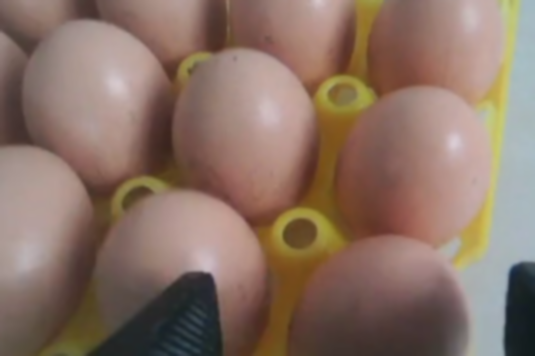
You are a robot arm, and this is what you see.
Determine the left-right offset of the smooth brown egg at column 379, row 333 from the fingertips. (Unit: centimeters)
0.4 centimetres right.
